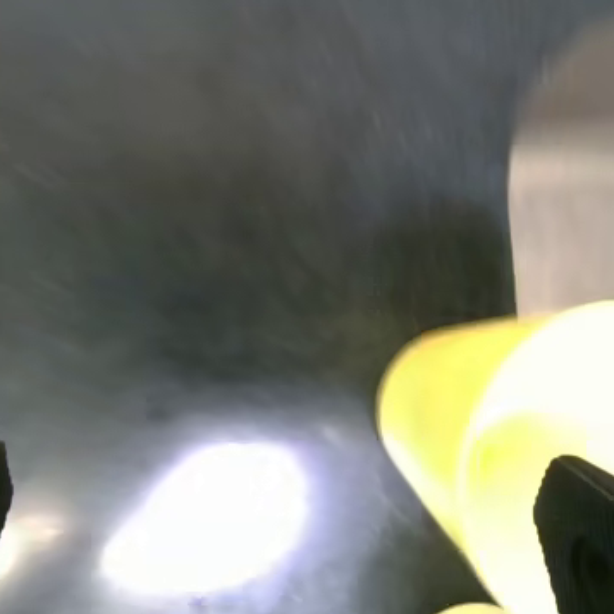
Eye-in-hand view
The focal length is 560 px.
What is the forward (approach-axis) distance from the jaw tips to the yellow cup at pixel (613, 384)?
46 mm along the approach axis.
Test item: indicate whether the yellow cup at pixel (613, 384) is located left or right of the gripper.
Should be right.
